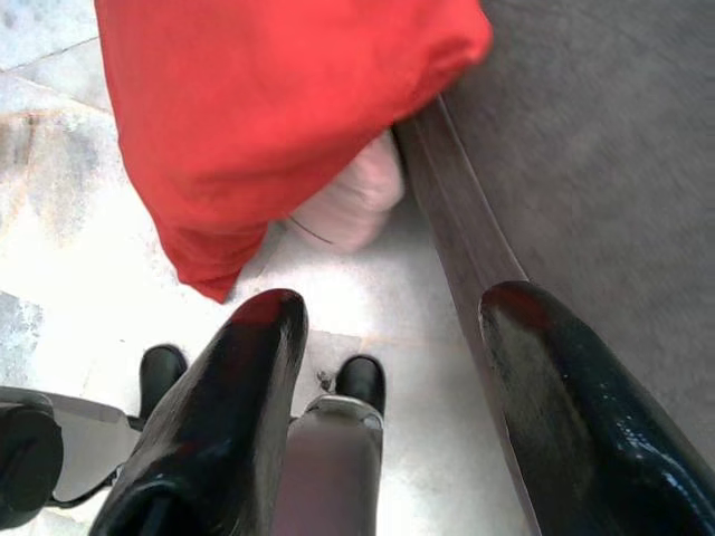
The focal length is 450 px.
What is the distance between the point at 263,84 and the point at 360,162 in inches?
4.56

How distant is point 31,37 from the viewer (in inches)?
28.40

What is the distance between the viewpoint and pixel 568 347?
2.78 inches

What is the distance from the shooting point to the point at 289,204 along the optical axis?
32.8 cm

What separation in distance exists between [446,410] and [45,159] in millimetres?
716

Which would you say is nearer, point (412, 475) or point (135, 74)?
point (135, 74)

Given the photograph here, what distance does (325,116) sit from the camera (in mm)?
225

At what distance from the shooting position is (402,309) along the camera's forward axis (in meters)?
0.64

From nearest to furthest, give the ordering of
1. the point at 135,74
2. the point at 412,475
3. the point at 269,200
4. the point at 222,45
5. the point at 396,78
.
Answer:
the point at 396,78, the point at 222,45, the point at 269,200, the point at 135,74, the point at 412,475

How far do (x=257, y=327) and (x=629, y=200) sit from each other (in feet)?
0.67

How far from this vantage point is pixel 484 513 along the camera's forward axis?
0.61 meters

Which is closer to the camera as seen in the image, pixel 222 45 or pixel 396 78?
pixel 396 78

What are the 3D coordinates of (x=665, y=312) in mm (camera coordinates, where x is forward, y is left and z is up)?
(211, -146, -24)

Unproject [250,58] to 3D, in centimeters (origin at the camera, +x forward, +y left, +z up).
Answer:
(24.5, 5.7, 11.0)

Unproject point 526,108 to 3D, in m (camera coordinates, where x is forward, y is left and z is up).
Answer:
(0.230, -0.087, 0.078)

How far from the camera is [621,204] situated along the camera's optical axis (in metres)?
0.22

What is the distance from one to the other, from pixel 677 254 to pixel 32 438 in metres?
0.43

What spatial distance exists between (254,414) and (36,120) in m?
0.85

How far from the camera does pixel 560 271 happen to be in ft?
0.78

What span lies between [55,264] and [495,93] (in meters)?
0.70

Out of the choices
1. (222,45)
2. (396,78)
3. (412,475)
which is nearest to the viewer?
(396,78)

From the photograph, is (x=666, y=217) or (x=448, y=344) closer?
(x=666, y=217)

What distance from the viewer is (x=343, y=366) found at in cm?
63.8
